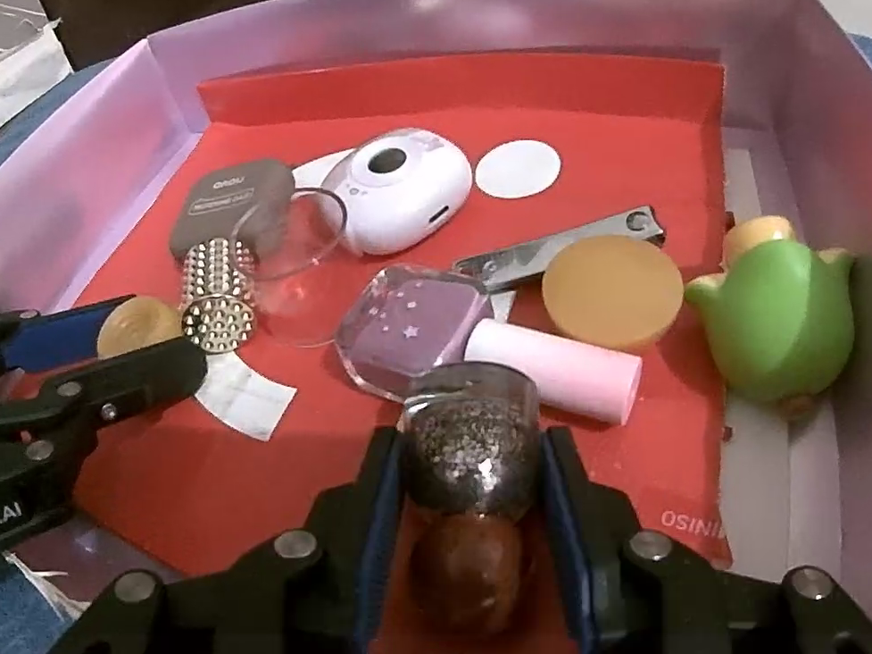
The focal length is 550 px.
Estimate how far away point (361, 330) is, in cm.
14.0
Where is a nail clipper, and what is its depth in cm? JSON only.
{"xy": [558, 247], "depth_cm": 16.2}
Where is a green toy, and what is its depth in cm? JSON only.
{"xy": [772, 328], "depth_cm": 11.1}
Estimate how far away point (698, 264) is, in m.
0.157
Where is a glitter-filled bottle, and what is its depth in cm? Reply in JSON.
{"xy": [469, 444], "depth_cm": 10.6}
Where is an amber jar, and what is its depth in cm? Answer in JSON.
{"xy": [471, 488], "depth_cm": 10.2}
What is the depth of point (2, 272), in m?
0.172
